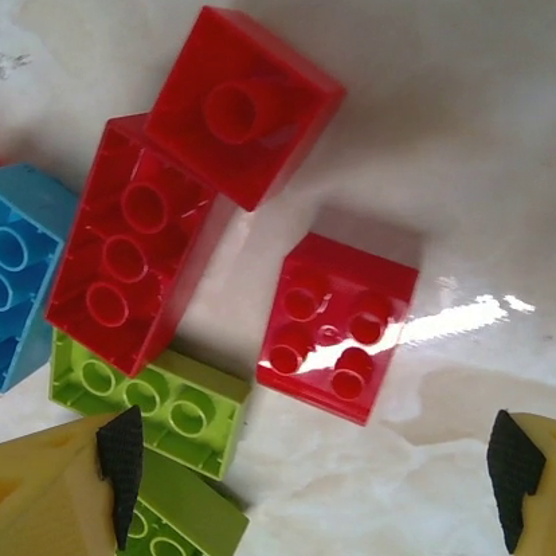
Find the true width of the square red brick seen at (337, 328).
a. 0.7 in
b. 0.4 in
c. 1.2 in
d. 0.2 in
c.
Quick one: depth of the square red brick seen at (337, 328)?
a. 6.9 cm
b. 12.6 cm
b.
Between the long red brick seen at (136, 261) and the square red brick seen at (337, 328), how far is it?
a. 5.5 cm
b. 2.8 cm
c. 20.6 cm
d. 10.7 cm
a.
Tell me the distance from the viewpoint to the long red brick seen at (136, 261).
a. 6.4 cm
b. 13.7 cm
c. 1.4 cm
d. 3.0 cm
b.
